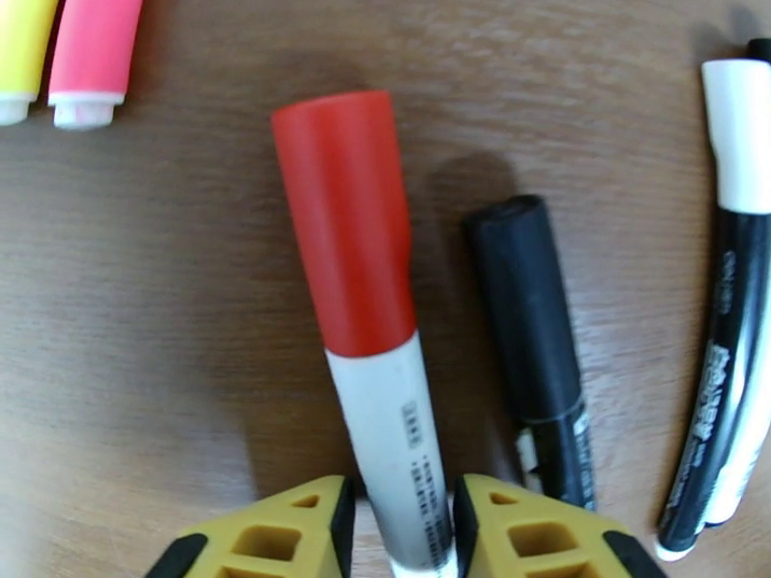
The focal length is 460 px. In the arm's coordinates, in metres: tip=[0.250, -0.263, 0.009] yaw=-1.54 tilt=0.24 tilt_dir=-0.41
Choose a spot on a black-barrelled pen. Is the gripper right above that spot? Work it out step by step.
Black-barrelled pen: at (727, 334)
Where the gripper would land: (421, 487)
Error right in the image ≈ 0.068 m
Error up in the image ≈ 0.035 m
Image right, in the arm's axes = (cos(yaw), sin(yaw)) = (cos(-1.54), sin(-1.54)) = (0.031, -1.000)
Image up, in the arm's axes = (-sin(yaw), cos(yaw)) = (1.000, 0.031)
Move = error right · image right + error up · image up = 0.068 · (0.031, -1.000) + 0.035 · (1.000, 0.031) = (0.037, -0.067) m
Goal = tip + move = (0.250, -0.263) + (0.037, -0.067) = (0.287, -0.330) m
Distance to move = √(0.037² + (-0.067)²) = 0.077 m
Lined up (within 0.02 m)? 0.077 ≥ 0.02, so no
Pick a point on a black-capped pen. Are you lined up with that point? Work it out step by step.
Black-capped pen: at (533, 344)
Where the gripper would land: (421, 487)
Error right in the image ≈ 0.017 m
Error up in the image ≈ 0.039 m
Image right, in the arm's axes = (cos(yaw), sin(yaw)) = (cos(-1.54), sin(-1.54)) = (0.031, -1.000)
Image up, in the arm's axes = (-sin(yaw), cos(yaw)) = (1.000, 0.031)
Move = error right · image right + error up · image up = 0.017 · (0.031, -1.000) + 0.039 · (1.000, 0.031) = (0.040, -0.016) m
Goal = tip + move = (0.250, -0.263) + (0.040, -0.016) = (0.290, -0.279) m
Distance to move = √(0.040² + (-0.016)²) = 0.043 m
Lined up (within 0.02 m)? 0.043 ≥ 0.02, so no
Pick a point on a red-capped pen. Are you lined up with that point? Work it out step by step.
Red-capped pen: at (372, 353)
Where the gripper would land: (421, 487)
Error right in the image ≈ -0.010 m
Error up in the image ≈ 0.041 m
Image right, in the arm's axes = (cos(yaw), sin(yaw)) = (cos(-1.54), sin(-1.54)) = (0.031, -1.000)
Image up, in the arm's axes = (-sin(yaw), cos(yaw)) = (1.000, 0.031)
Move = error right · image right + error up · image up = -0.010 · (0.031, -1.000) + 0.041 · (1.000, 0.031) = (0.041, 0.011) m
Goal = tip + move = (0.250, -0.263) + (0.041, 0.011) = (0.291, -0.252) m
Distance to move = √(0.041² + 0.011²) = 0.042 m
Lined up (within 0.02 m)? 0.042 ≥ 0.02, so no
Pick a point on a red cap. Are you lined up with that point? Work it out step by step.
Red cap: at (345, 220)
Where the gripper would land: (421, 487)
Error right in the image ≈ -0.013 m
Error up in the image ≈ 0.060 m
Image right, in the arm's axes = (cos(yaw), sin(yaw)) = (cos(-1.54), sin(-1.54)) = (0.031, -1.000)
Image up, in the arm's axes = (-sin(yaw), cos(yaw)) = (1.000, 0.031)
Move = error right · image right + error up · image up = -0.013 · (0.031, -1.000) + 0.060 · (1.000, 0.031) = (0.060, 0.015) m
Goal = tip + move = (0.250, -0.263) + (0.060, 0.015) = (0.310, -0.248) m
Distance to move = √(0.060² + 0.015²) = 0.062 m
Lined up (within 0.02 m)? 0.062 ≥ 0.02, so no
